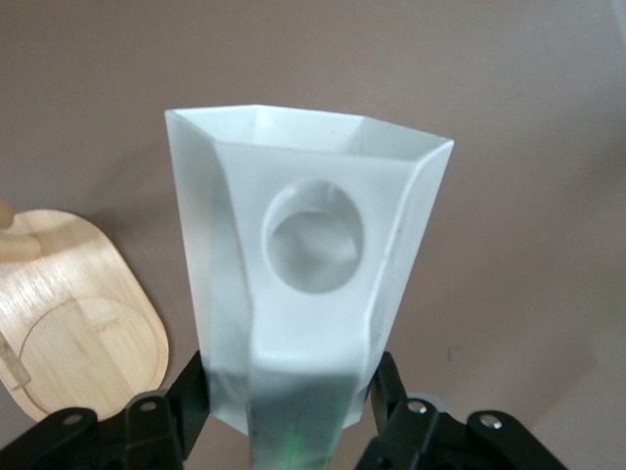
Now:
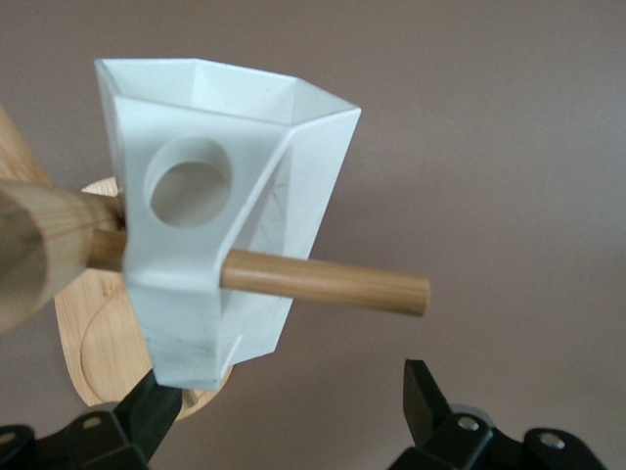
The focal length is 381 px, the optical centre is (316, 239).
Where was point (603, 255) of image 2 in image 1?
[512, 143]
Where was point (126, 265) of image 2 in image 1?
moved
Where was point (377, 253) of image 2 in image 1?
hidden
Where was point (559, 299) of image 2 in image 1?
[481, 198]
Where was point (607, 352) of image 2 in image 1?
[551, 233]
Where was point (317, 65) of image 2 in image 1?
[153, 63]
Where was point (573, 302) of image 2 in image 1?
[496, 196]
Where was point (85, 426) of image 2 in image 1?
on the gripper
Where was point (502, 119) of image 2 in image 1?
[357, 52]
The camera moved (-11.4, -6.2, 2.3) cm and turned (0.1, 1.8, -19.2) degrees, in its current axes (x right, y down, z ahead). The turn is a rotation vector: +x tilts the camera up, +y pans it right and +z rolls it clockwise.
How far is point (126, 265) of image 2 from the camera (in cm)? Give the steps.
In image 1: it moved, so can't triangulate
Depth ≈ 7.7 cm
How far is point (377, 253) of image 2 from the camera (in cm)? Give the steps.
In image 1: hidden, so can't triangulate
Depth ≈ 41.0 cm
